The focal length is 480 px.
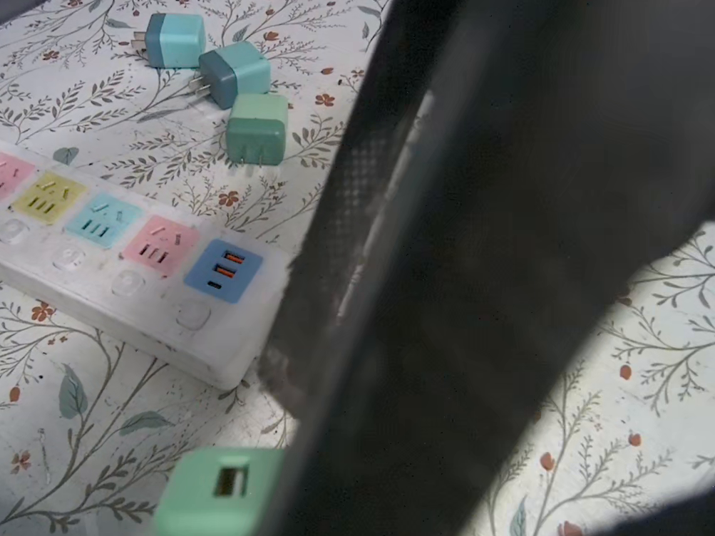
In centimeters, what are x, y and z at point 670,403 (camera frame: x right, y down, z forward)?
(16.0, 6.8, 27.3)

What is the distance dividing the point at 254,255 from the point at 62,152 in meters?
0.20

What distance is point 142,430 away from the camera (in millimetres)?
227

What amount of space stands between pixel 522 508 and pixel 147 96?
387 millimetres

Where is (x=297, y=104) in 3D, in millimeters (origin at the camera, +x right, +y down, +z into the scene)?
(-52, -123, 404)

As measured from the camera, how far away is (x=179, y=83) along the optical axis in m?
0.41

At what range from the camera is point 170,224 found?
0.27 m

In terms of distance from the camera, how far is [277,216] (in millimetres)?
327

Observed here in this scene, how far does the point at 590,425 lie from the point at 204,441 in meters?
0.20

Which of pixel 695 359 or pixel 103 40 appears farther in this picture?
pixel 103 40

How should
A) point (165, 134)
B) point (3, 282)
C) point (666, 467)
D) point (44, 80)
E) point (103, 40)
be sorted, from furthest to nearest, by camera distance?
point (103, 40), point (44, 80), point (165, 134), point (3, 282), point (666, 467)

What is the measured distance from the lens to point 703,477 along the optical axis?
24.9 cm

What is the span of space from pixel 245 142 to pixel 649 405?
28.4cm

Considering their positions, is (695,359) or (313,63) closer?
(695,359)

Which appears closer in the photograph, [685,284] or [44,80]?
[685,284]

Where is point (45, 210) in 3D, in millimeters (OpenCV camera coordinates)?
(-190, -33, 270)

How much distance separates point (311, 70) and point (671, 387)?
340mm

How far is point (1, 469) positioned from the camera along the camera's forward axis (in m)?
0.21

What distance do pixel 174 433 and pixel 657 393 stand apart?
25.4 cm

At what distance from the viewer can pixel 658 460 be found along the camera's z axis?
252 millimetres

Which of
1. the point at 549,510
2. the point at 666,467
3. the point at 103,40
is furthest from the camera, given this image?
the point at 103,40

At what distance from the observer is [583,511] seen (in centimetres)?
23.2

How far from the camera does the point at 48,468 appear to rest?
20.9 centimetres
